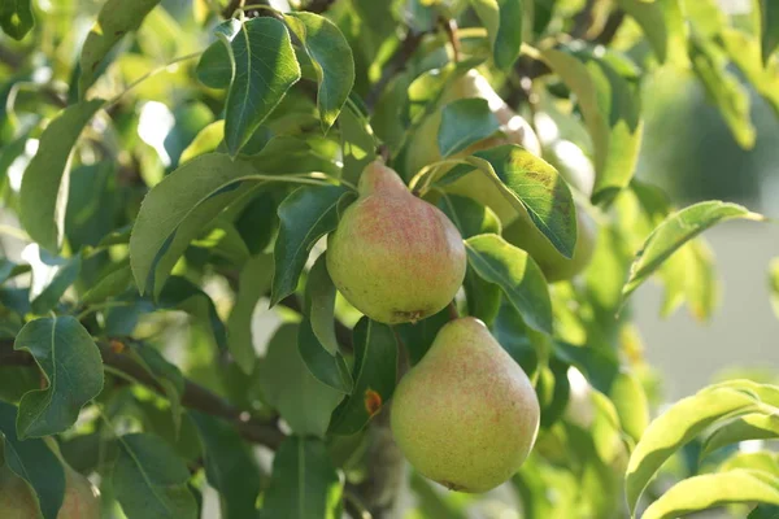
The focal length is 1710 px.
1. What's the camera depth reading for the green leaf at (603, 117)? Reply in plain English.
The camera is separated from the green leaf at (603, 117) by 979 mm.
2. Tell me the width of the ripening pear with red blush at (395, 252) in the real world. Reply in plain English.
To fit around the ripening pear with red blush at (395, 252), the fingers should spread 61 mm.
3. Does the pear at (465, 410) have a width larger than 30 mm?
yes
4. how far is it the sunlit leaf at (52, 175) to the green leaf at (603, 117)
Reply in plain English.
The segment joining the sunlit leaf at (52, 175) and the green leaf at (603, 117) has a length of 311 mm.
